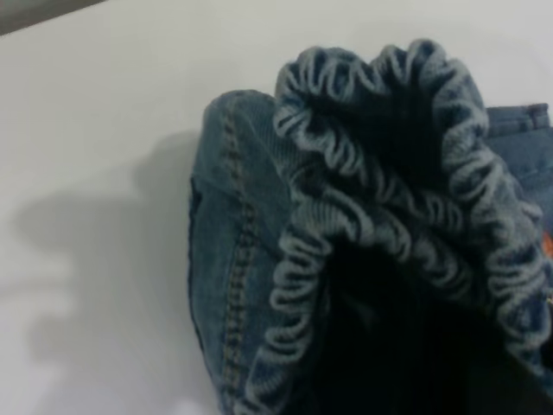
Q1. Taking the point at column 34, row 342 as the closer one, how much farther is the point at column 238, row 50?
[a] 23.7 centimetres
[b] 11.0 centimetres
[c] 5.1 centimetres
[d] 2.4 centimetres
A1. [c] 5.1 centimetres

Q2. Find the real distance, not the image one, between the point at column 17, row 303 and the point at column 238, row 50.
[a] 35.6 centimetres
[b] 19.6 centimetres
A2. [b] 19.6 centimetres

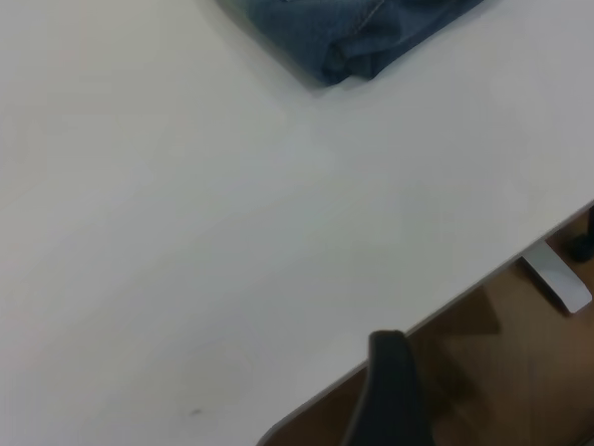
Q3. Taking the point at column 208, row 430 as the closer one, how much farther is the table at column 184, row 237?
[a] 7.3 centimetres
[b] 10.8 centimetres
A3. [a] 7.3 centimetres

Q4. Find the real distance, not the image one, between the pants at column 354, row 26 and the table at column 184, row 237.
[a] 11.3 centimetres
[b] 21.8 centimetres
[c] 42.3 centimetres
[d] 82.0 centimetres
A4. [b] 21.8 centimetres

